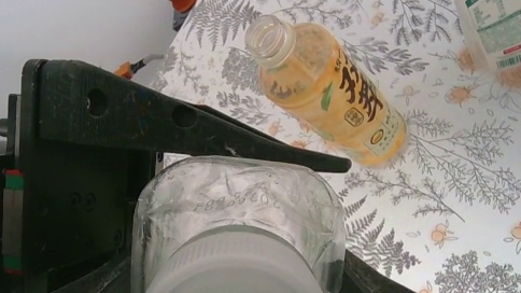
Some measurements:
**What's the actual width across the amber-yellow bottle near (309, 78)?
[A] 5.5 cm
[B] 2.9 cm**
A

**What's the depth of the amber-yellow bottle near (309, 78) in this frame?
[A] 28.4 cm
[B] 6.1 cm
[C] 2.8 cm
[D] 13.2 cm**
A

